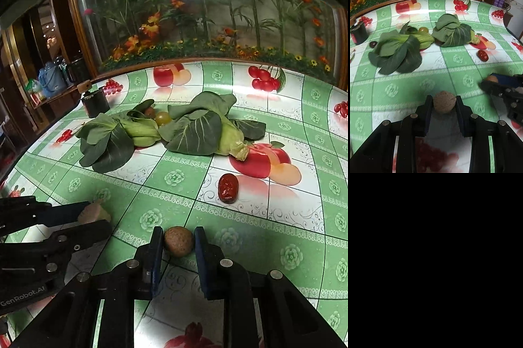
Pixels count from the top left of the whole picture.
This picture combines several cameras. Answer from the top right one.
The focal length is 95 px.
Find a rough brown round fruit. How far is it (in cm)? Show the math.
Location: (444, 102)
Edges: (444, 90), (444, 113)
Span in pixels = 113 - 90 = 23 px
Actual span ≈ 2.9 cm
Depth = focal length · actual span / span in pixels = 95 · 2.9 / 23 = 12.0 cm
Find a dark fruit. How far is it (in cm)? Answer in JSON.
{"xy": [373, 44], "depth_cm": 17.4}
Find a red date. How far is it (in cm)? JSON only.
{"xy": [483, 55], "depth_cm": 18.2}
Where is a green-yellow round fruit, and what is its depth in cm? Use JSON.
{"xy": [423, 29], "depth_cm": 19.9}
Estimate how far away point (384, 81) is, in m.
0.139
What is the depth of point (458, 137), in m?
0.105
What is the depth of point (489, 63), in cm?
19.0
